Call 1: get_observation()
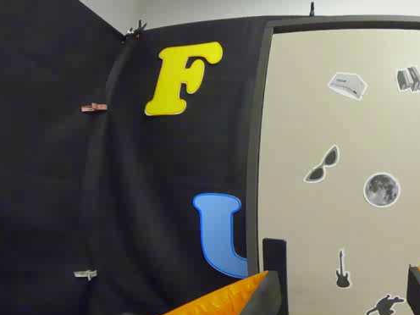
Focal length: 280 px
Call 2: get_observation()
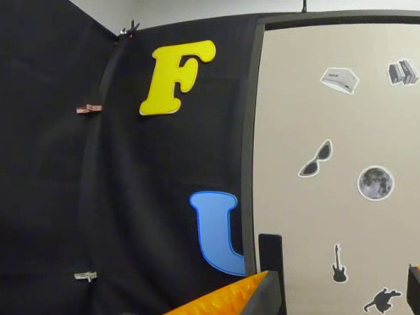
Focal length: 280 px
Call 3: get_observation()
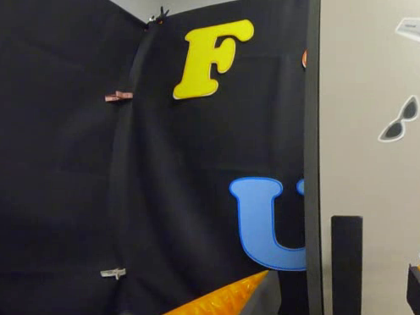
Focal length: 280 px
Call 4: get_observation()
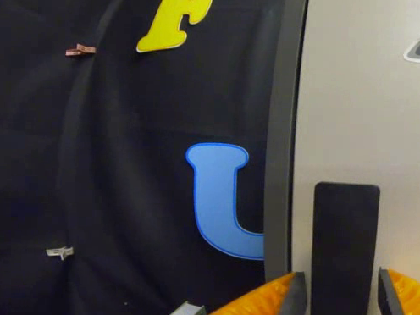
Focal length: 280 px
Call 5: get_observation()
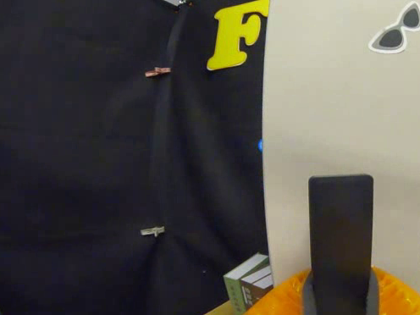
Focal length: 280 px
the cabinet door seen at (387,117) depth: 12 centimeters.
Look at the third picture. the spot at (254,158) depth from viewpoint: 79 centimeters.
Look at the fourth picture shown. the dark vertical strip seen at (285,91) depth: 15 centimeters.
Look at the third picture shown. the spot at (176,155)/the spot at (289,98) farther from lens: The spot at (176,155).
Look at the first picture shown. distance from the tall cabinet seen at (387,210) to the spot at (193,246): 73 centimeters.
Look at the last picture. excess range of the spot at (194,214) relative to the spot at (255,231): 17 centimeters.
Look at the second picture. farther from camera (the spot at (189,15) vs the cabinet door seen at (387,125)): The spot at (189,15).
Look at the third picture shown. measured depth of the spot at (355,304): 21 centimeters.
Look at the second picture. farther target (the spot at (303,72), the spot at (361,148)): The spot at (303,72).
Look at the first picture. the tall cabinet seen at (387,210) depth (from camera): 26 centimeters.
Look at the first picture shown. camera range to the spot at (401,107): 27 centimeters.
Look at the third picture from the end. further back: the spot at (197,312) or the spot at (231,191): The spot at (231,191).
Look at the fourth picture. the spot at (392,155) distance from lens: 11 centimeters.
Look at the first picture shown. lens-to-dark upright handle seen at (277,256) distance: 32 centimeters.
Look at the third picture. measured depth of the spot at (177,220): 93 centimeters.
